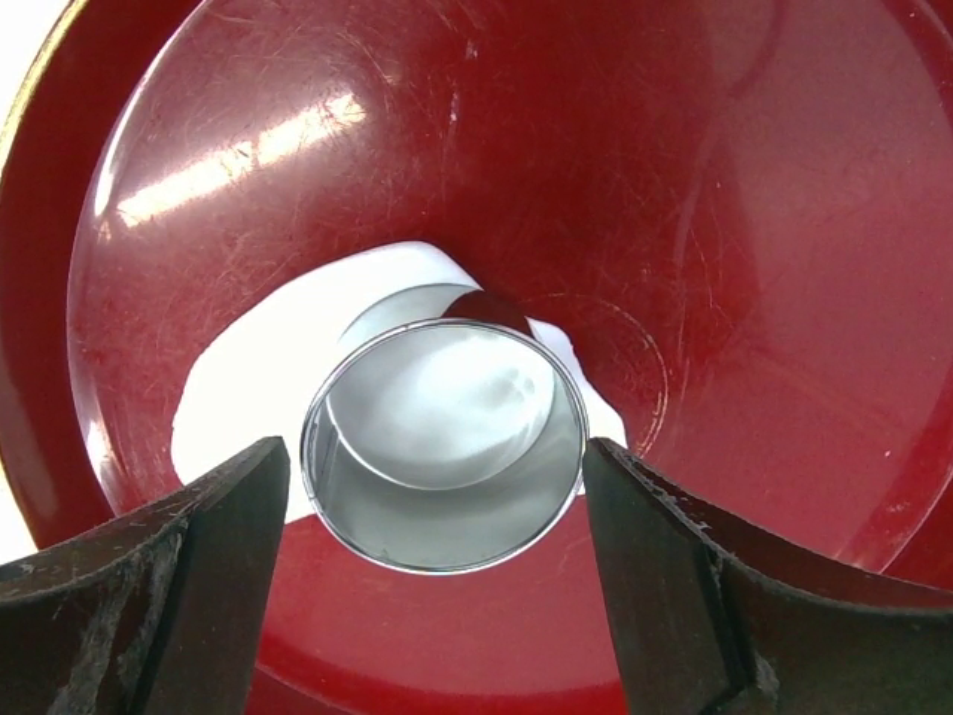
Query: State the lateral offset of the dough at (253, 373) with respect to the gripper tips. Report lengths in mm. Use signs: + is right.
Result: -53
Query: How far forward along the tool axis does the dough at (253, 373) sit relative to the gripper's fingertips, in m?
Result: 0.04
